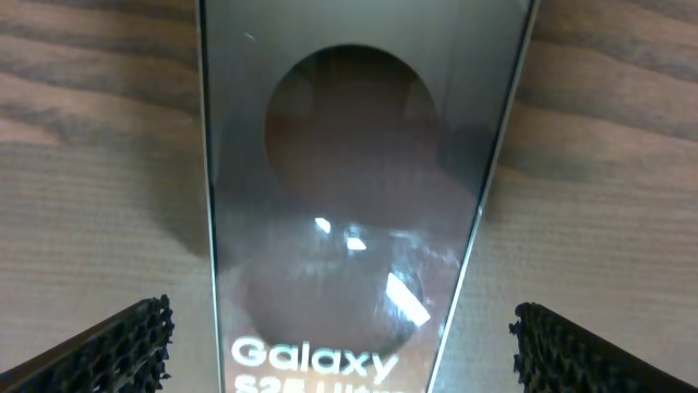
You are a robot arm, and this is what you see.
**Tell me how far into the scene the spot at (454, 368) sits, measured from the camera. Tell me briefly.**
Estimated at 0.139 metres.

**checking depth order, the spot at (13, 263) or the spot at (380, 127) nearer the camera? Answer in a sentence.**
That would be the spot at (380, 127).

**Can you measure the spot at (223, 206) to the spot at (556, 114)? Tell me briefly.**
Roughly 0.098 metres.

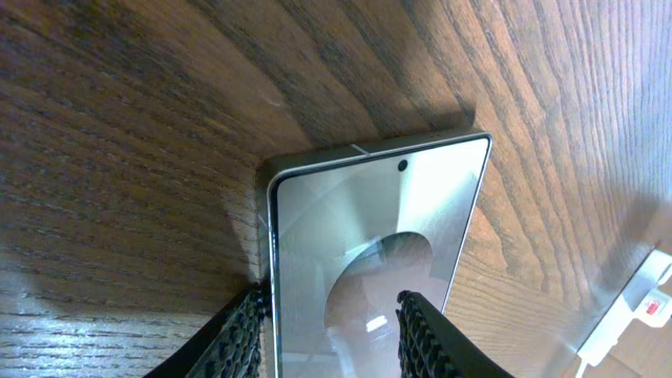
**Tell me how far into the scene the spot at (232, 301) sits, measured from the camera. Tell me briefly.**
Estimated at 0.085 metres.

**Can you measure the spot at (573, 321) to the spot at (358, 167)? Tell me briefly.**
Roughly 0.472 metres.

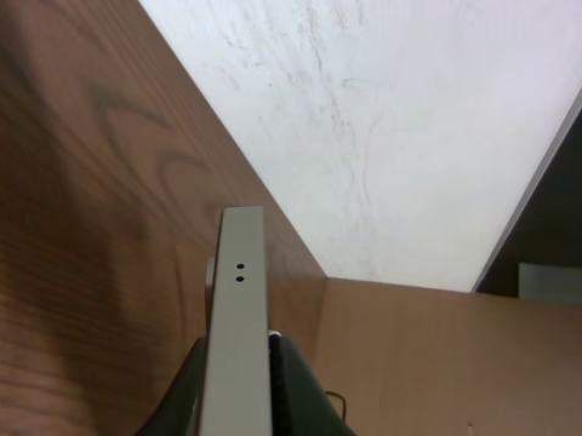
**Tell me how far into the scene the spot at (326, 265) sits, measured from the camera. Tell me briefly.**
Estimated at 1.015 metres.

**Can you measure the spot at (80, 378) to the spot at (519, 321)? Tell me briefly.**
Roughly 0.938 metres.

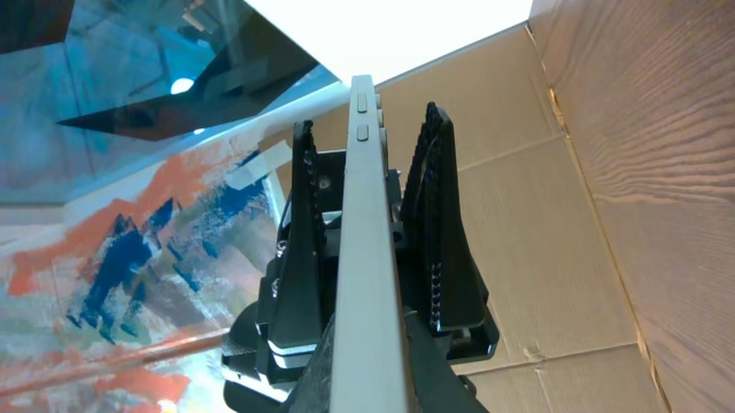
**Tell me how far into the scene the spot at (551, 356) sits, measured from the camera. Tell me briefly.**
Estimated at 0.657 metres.

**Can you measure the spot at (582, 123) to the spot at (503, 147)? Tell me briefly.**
Roughly 0.147 metres.

